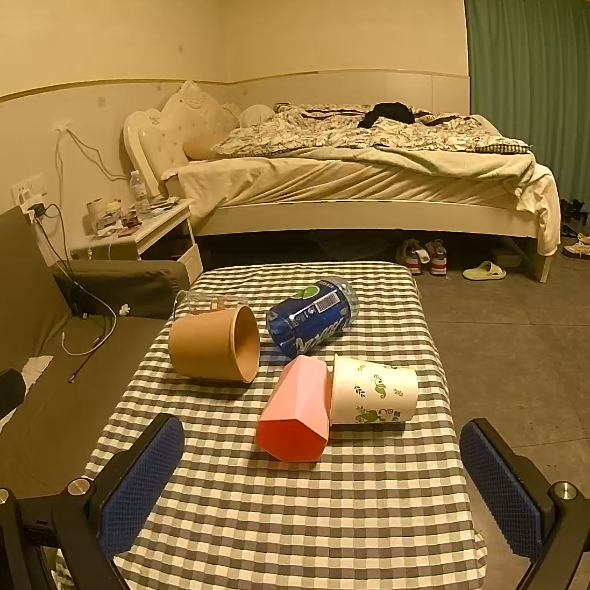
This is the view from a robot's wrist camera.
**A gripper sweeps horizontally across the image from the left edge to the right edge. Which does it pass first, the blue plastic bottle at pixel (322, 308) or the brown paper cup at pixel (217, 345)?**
The brown paper cup

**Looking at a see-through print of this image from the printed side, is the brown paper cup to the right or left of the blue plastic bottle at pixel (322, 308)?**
Left

